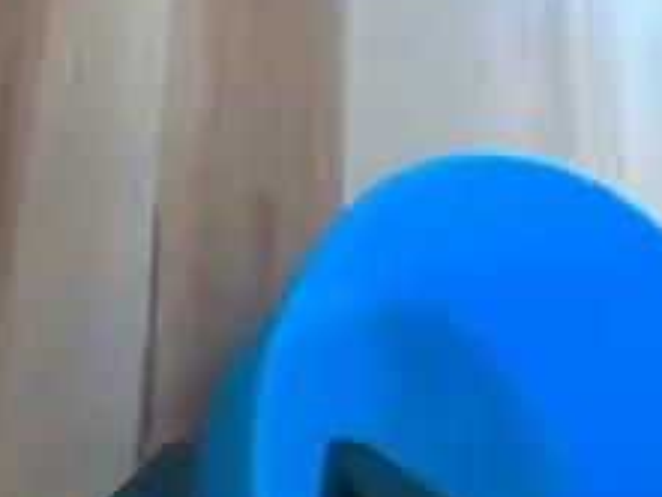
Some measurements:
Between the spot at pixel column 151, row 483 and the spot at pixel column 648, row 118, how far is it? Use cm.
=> Close to 22.3 cm.
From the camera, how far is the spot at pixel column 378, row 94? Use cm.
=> About 22.8 cm.
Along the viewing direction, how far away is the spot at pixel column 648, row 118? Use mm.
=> That's 279 mm.
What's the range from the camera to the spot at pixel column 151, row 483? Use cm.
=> The camera is 8.9 cm from the spot at pixel column 151, row 483.
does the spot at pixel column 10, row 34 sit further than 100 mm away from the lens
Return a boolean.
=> true
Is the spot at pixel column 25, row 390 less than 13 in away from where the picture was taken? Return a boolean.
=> true
